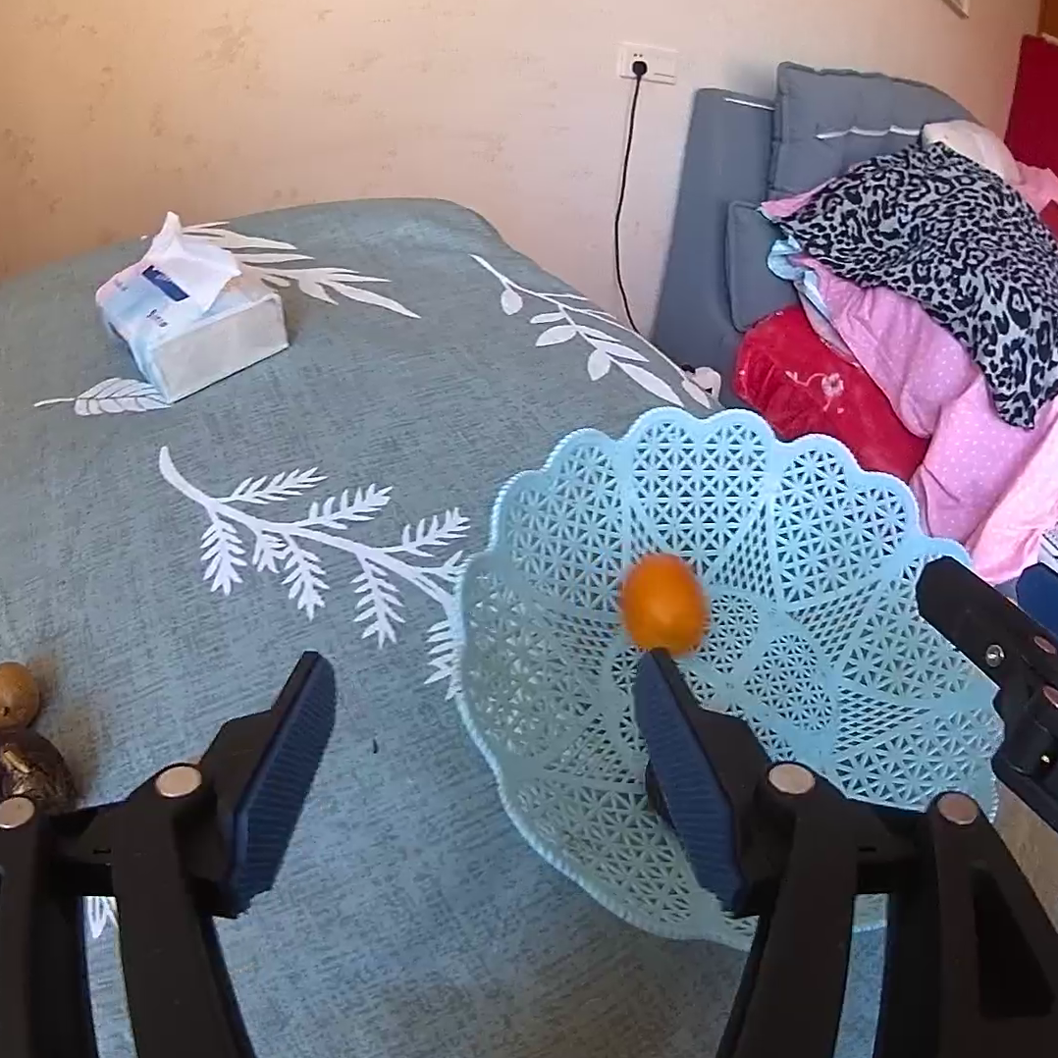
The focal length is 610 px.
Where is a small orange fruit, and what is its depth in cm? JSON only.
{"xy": [663, 602], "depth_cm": 21.6}
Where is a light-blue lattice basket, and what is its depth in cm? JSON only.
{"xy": [835, 546], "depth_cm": 24.0}
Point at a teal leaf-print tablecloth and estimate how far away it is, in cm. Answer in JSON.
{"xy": [148, 595], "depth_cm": 23.3}
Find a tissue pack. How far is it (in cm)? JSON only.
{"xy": [192, 330], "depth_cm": 30.9}
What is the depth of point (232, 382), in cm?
33.9
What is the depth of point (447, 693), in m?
0.219
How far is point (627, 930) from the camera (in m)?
0.156
